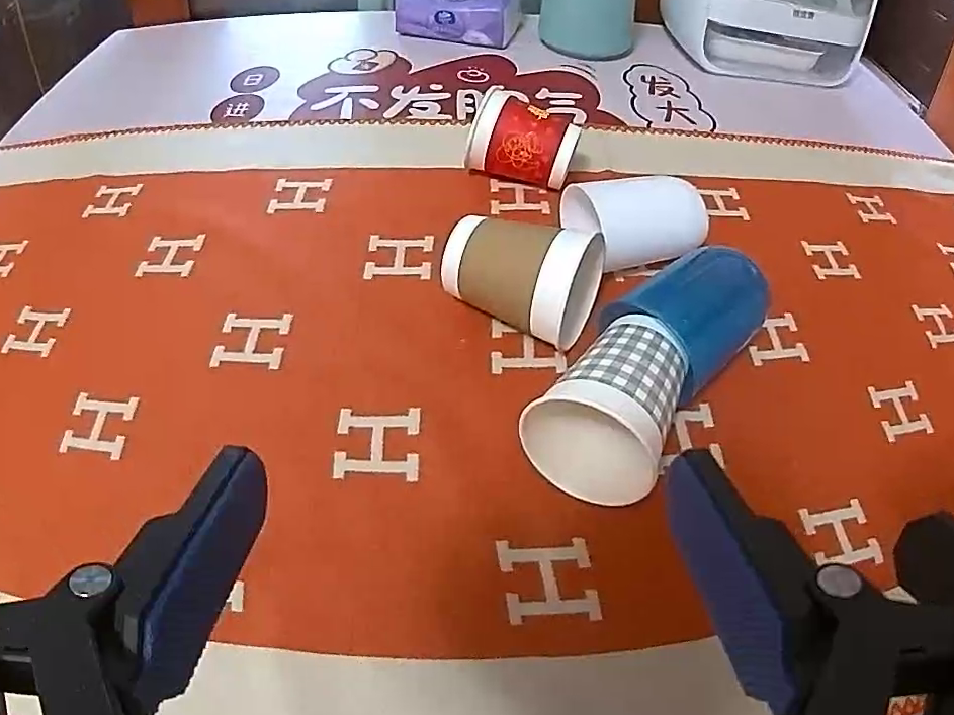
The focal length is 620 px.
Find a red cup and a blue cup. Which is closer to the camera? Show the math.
Red cup: at (523, 139), depth ~ 46.5 cm
Blue cup: at (698, 303), depth ~ 33.7 cm
Comparison: 33.7 < 46.5
Closer to the camera: blue cup
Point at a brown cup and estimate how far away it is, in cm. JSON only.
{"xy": [521, 280], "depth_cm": 35.5}
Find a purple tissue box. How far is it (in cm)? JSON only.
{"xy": [457, 10], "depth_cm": 67.4}
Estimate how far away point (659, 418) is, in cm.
28.4
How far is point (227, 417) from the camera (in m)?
0.338
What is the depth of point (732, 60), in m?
0.674
